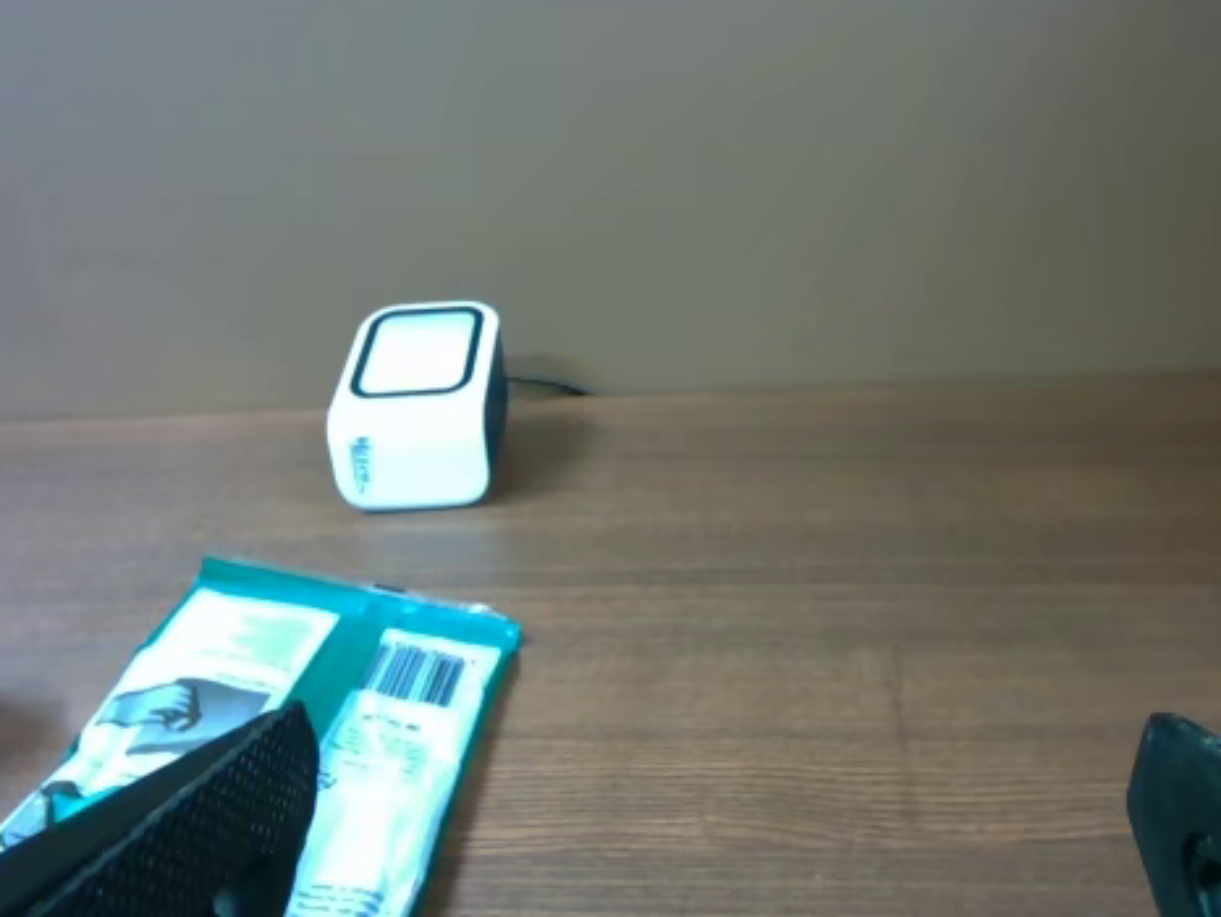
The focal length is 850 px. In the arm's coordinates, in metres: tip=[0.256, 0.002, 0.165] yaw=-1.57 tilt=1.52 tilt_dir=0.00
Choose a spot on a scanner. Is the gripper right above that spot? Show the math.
Scanner: at (417, 404)
Where the gripper would land: below the picture
Gap right in the picture ≈ -0.178 m
Gap up in the picture ≈ 0.367 m
Picture right, in the arm's axes = (cos(yaw), sin(yaw)) = (cos(-1.57), sin(-1.57)) = (0.001, -1.000)
Picture up, in the arm's axes = (-sin(yaw), cos(yaw)) = (1.000, 0.001)
Move = gap right × picture right + gap up × picture up = -0.178 × (0.001, -1.000) + 0.367 × (1.000, 0.001) = (0.367, 0.178) m
Target = tip + move = (0.256, 0.002) + (0.367, 0.178) = (0.623, 0.180) m
Distance to move = √(0.367² + 0.178²) = 0.408 m
Lined up (within 0.02 m)? 0.408 ≥ 0.02, so no
